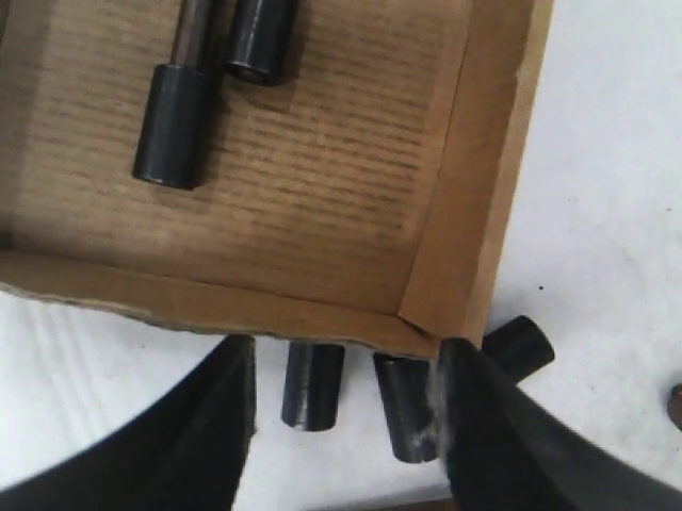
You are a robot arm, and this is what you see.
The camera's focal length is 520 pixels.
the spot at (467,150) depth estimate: 0.16 m
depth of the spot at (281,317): 0.15 m
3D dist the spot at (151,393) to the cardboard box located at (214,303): 0.04 m
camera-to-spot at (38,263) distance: 0.15 m
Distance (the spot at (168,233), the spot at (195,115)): 0.04 m
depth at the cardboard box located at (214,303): 0.15 m
